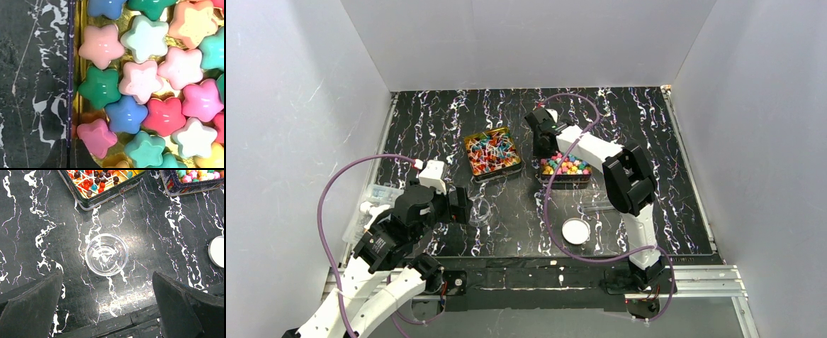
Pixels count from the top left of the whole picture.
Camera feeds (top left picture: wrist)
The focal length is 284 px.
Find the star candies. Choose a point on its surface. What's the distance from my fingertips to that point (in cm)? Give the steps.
Where the fingertips would meet: at (70, 144), depth: about 14.9 cm
Star candies: at (188, 79), depth: about 14.8 cm
Ahead = object depth - fingertip depth = 14.8 - 14.9 = -0.1 cm
Right of the fingertips: about 6.2 cm
Down from the fingertips: about -3.4 cm
Total distance = sqrt(ahead^2 + right^2 + down^2) = sqrt((-0.1)^2 + 6.2^2 + (-3.4)^2) = 7.1 cm
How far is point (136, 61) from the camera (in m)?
0.15
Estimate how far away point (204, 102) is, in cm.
14.8
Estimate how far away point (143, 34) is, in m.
0.14
